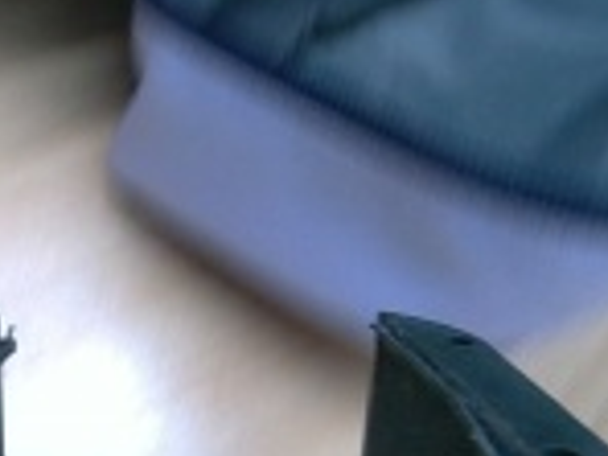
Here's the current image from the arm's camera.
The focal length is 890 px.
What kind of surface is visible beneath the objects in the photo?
A pale, light beige surface
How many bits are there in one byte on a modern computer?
Eight bits
Checking: how far is the spot at (330, 273) from my camera right now? Roughly is fine.
around 155 mm
How much distance separates the camera from the point located at (544, 88)? Roughly is fine.
around 246 mm
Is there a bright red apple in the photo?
No, there is no red apple in the photo.
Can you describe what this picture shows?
A blurry close-up shows a periwinkle-blue item with a dark teal part above it on a pale, shiny surface, with dark gripper tips at the lower edges.
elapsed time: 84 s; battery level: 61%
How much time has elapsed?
84 s
